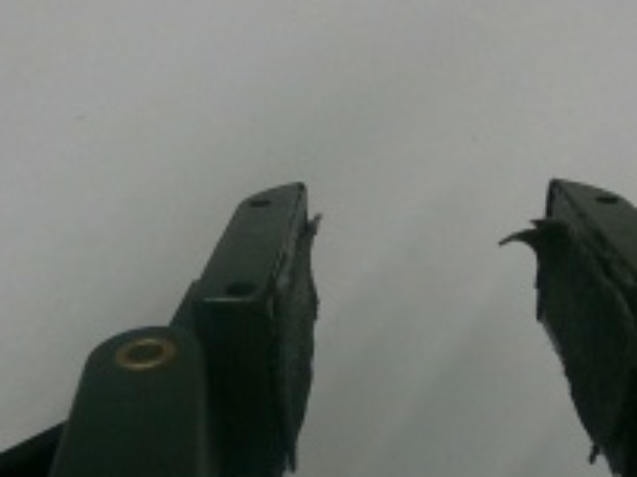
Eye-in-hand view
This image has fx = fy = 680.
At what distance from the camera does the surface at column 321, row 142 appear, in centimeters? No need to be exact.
18
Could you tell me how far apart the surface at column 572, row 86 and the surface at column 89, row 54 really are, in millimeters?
130
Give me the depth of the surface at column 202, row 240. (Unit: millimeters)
169
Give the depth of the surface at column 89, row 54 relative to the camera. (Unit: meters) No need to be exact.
0.19
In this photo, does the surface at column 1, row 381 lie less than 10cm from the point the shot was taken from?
No.
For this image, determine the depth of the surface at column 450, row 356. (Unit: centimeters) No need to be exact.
16
